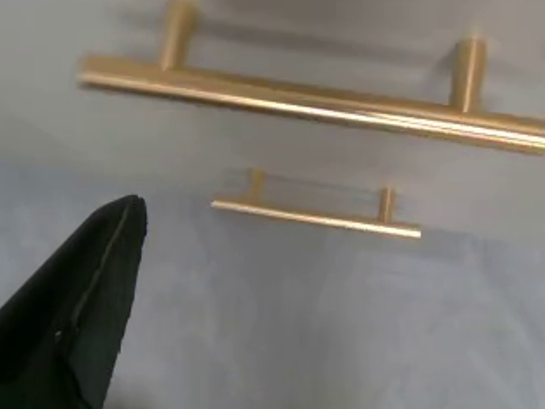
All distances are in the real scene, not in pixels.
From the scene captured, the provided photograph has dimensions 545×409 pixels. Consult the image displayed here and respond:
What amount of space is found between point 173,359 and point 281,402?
0.125 m

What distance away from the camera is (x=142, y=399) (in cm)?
60.5

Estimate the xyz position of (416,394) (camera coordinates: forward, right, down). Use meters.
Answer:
(0.572, 0.151, 0.199)

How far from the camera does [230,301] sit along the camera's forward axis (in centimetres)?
61.0

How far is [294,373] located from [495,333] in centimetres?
21.7

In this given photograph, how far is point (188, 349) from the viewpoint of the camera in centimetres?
60.8

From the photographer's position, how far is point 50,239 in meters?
0.643

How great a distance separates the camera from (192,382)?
0.602m

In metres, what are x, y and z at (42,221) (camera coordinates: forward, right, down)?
(0.646, -0.252, 0.020)

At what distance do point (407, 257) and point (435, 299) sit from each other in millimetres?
52

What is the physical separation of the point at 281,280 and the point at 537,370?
0.931 feet

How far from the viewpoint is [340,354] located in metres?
0.588

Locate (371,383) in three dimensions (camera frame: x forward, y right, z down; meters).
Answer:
(0.579, 0.105, 0.189)

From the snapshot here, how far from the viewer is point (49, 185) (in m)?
0.653

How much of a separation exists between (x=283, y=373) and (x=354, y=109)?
1.474ft

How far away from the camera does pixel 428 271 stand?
23.15 inches

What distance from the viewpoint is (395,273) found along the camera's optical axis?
0.591m
